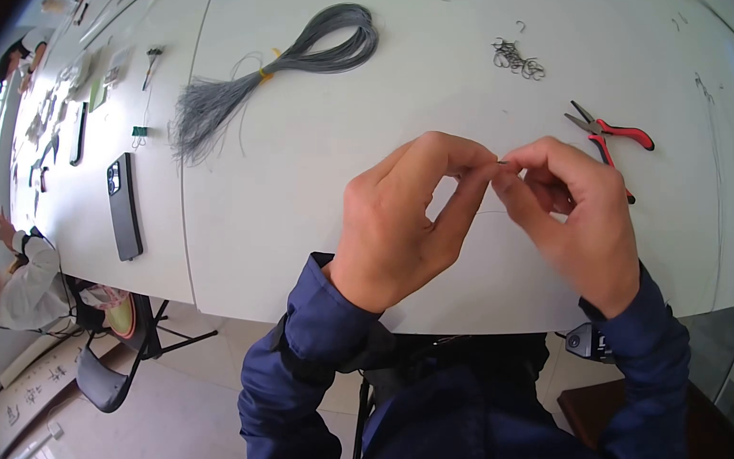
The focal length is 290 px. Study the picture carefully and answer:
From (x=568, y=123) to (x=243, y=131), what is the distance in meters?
0.333

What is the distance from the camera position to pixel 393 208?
0.131 metres

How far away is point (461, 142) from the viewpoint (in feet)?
0.451

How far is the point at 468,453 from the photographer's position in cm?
20.3

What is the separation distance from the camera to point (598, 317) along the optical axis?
0.503ft

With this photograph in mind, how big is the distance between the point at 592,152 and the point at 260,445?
43.9 centimetres

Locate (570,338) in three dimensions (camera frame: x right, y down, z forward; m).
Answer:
(0.185, 0.096, 0.205)

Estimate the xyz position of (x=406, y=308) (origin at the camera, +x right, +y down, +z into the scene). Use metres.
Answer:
(0.038, 0.078, 0.277)

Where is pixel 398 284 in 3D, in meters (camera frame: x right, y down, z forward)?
(0.018, 0.031, 0.165)

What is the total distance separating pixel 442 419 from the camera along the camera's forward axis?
0.799ft

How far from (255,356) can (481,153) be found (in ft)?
0.832

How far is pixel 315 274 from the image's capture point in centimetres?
20.5

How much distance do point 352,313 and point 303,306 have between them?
39mm

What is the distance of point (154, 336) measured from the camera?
0.859 m

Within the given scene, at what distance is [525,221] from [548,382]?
1.370 m

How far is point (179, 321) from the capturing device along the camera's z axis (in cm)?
136.8

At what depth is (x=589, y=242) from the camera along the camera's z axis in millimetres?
130
